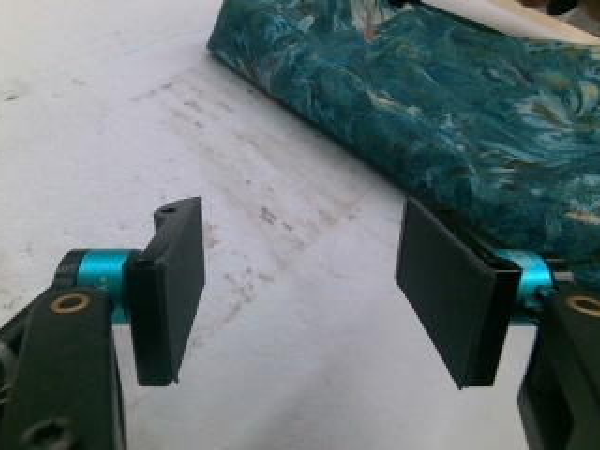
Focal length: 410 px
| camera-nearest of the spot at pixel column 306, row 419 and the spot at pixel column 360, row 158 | spot at pixel column 306, row 419 |
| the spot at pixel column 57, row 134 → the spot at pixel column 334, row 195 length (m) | 0.130 |
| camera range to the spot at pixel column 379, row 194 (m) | 0.196 |
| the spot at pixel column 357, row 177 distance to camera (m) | 0.201 |
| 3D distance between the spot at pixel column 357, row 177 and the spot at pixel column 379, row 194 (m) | 0.014 |
